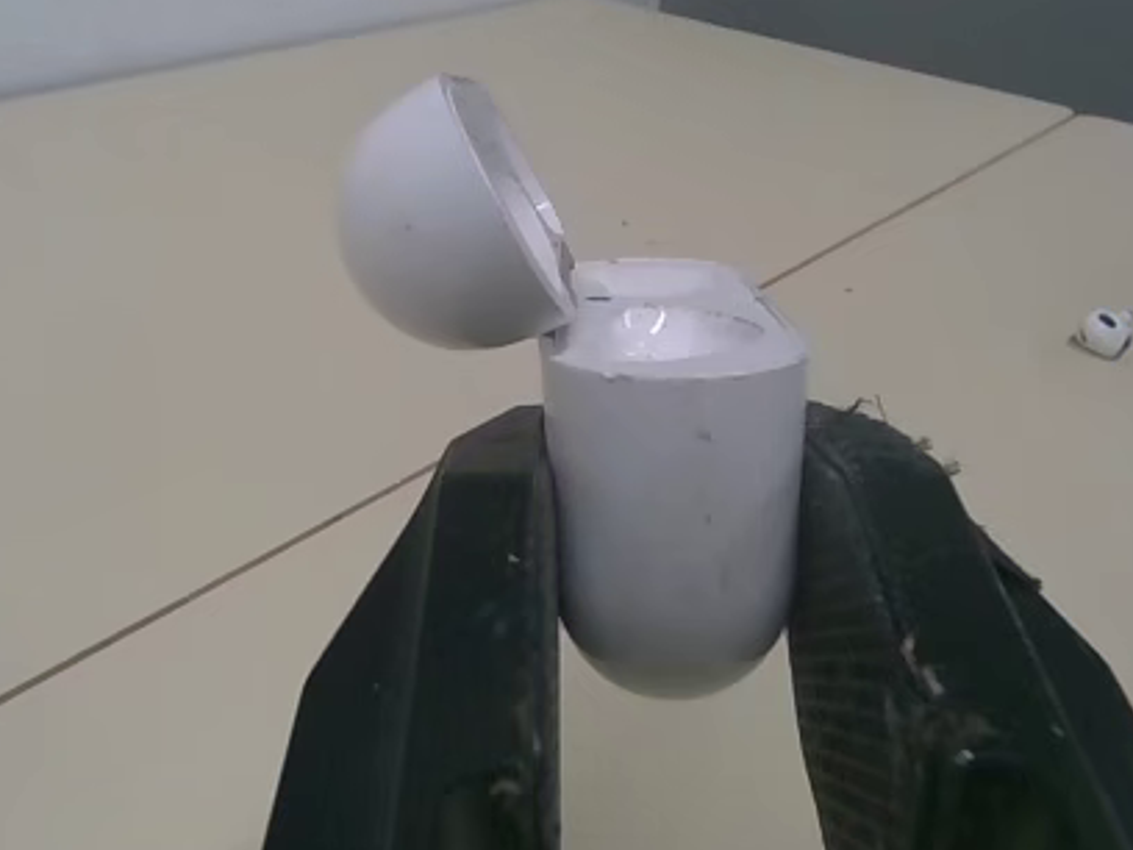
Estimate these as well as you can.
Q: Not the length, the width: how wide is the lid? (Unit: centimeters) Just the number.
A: 1.6
